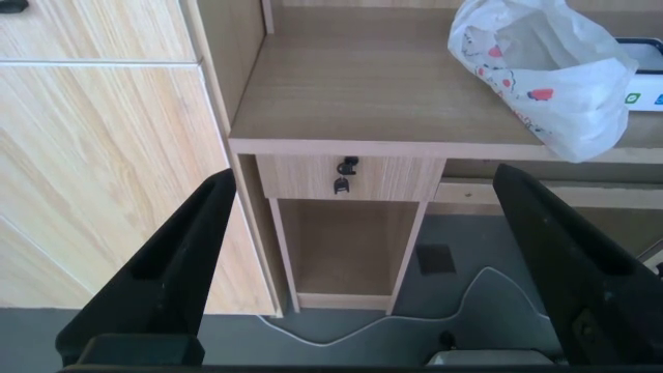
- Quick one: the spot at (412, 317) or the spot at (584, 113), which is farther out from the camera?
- That's the spot at (412, 317).
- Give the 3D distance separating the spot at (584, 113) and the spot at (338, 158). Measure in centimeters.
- ~32.1 cm
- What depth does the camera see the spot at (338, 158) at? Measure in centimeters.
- 51.1 cm or so.
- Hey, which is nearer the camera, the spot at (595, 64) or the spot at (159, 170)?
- Looks like the spot at (595, 64).
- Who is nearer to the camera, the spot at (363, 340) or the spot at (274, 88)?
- The spot at (274, 88) is in front.
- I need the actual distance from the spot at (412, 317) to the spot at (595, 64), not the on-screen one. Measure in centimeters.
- About 84.7 cm.
